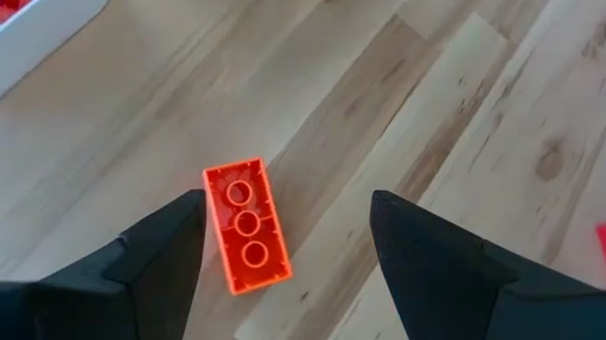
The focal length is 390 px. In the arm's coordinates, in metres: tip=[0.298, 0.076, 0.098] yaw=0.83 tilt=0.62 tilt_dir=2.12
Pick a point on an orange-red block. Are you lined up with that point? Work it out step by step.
Orange-red block: pixel (247, 226)
Going straight down, the gripper lands at: (246, 223)
Offset right in the picture ≈ 0.001 m
Offset up in the picture ≈ -0.001 m
Picture right, in the arm's axes = (cos(yaw), sin(yaw)) = (cos(0.83), sin(0.83)) = (0.675, 0.738)
Picture up, in the arm's axes = (-sin(yaw), cos(yaw)) = (-0.738, 0.675)
Move = offset right × picture right + offset up × picture up = 0.001 × (0.675, 0.738) + (-0.001) × (-0.738, 0.675) = (0.001, 0.000) m
New position = tip + move = (0.298, 0.076) + (0.001, 0.000) = (0.299, 0.076) m
Distance to move = √(0.001² + 0.000²) = 0.001 m
Lined up (within 0.02 m)? 0.001 < 0.02, so yes
